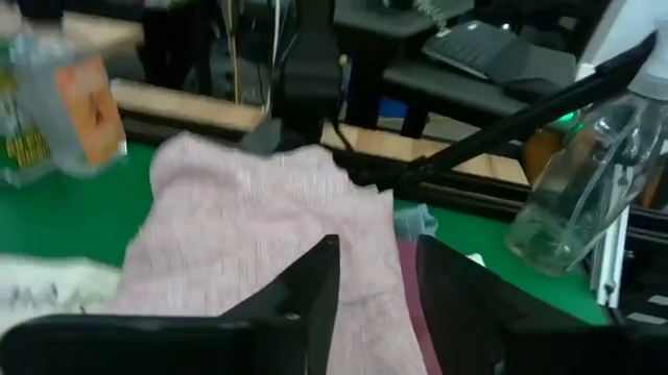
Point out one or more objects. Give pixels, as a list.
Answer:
- clear spray bottle (579, 178)

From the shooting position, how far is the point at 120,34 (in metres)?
0.779

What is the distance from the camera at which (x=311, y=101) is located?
0.376 m

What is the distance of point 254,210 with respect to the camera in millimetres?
267

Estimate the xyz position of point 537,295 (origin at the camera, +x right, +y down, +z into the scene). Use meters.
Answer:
(0.207, 0.108, 0.346)

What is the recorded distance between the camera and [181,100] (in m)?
0.574

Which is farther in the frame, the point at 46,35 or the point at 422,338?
the point at 46,35

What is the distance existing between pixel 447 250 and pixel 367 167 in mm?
385

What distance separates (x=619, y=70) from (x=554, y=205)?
0.139m

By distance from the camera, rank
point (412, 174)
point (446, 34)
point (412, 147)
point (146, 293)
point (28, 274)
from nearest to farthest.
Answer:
point (146, 293), point (28, 274), point (412, 174), point (412, 147), point (446, 34)

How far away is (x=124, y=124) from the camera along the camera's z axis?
1.618ft

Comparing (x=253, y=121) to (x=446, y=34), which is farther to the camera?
(x=446, y=34)

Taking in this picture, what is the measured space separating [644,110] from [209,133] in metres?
0.511

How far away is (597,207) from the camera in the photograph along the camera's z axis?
1.110 ft

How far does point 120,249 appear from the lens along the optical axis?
0.319 m

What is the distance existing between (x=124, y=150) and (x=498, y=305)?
1.635ft

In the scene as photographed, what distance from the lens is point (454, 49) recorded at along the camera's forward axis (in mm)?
694

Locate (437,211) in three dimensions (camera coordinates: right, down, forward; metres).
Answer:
(0.128, 0.027, 0.427)
